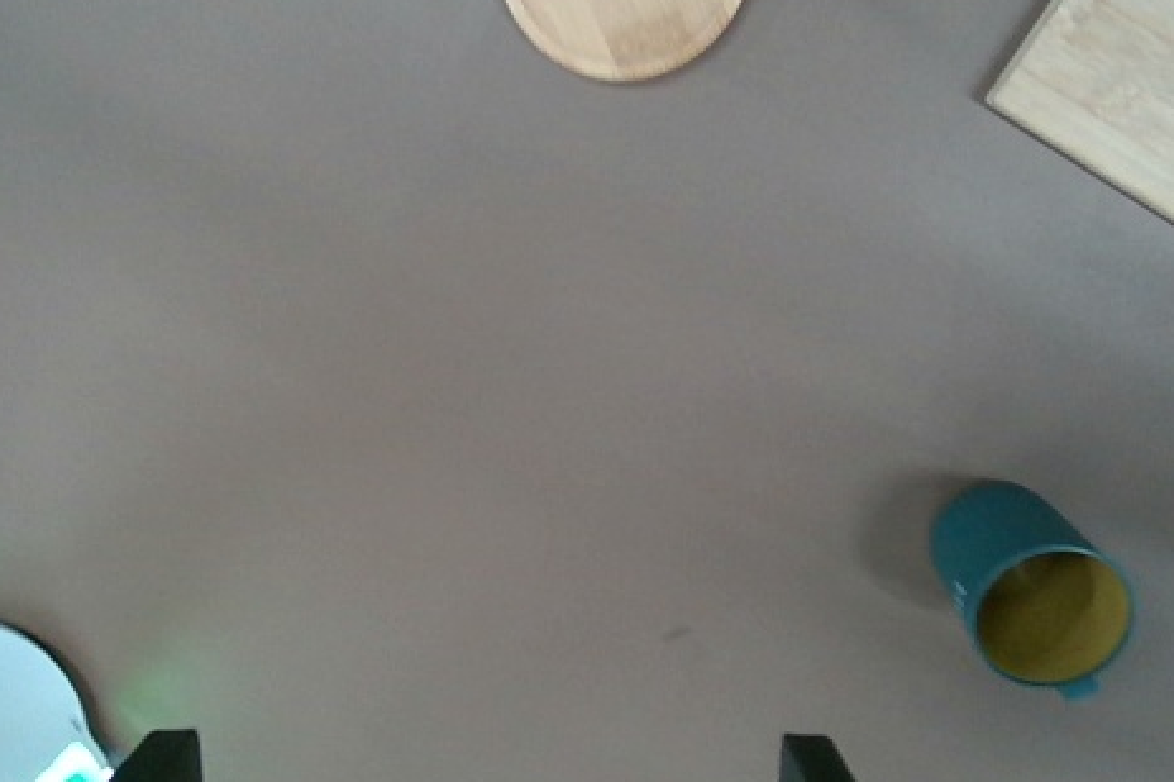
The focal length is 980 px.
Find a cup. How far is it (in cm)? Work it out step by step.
Position in the image: (1046, 608)
Endpoints: (977, 646), (1079, 533)
Apparent size = √((1079 - 977)² + (646 - 533)²) = 152 px
Real size ≈ 8.4 cm
Depth = focal length · real size / apparent size = 980 · 8.4 / 152 = 54.2 cm
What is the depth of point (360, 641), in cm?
66.3
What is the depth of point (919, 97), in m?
0.527
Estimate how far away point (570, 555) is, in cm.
62.8
